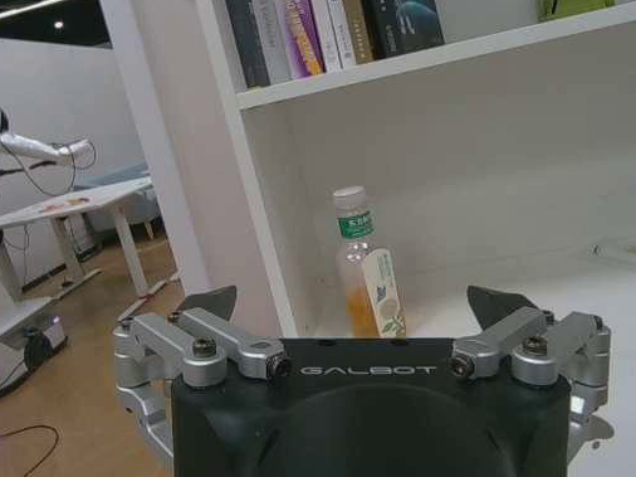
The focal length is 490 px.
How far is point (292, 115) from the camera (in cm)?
77.9
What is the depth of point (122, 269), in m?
4.027
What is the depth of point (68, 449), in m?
1.804
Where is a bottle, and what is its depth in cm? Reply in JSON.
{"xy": [363, 263], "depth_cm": 57.9}
